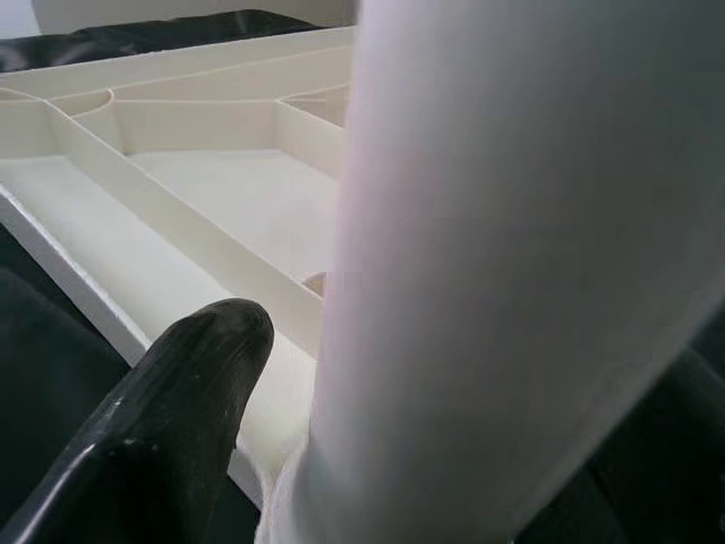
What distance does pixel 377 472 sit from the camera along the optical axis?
0.215 feet

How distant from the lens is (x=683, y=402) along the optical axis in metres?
0.06

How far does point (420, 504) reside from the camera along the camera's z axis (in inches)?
2.52

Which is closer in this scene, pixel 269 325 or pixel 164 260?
pixel 269 325

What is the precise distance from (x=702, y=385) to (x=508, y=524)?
34 millimetres

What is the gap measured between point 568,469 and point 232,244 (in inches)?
4.88

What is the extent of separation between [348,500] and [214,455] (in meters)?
0.02

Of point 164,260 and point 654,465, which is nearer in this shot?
point 654,465

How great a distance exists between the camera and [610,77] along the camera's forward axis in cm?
4.2

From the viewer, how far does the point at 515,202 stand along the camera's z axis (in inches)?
1.95

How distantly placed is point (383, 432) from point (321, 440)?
0.02 m

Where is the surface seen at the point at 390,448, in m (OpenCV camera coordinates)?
(0.004, 0.025, 0.063)

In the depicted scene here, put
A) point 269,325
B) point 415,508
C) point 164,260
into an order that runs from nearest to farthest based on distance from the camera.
point 415,508 → point 269,325 → point 164,260

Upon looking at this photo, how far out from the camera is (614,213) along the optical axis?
48 mm

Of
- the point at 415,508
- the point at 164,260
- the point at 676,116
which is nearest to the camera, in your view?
the point at 676,116

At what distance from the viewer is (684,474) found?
0.06m

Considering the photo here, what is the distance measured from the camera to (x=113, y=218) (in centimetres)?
19.7

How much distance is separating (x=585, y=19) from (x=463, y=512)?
0.203ft

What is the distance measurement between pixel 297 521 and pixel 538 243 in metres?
0.07

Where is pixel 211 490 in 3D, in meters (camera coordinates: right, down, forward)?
(-0.022, 0.032, 0.066)

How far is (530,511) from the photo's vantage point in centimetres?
6.7

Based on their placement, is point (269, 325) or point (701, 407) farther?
point (269, 325)

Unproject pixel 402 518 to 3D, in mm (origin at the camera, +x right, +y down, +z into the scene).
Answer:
(6, 36, 66)
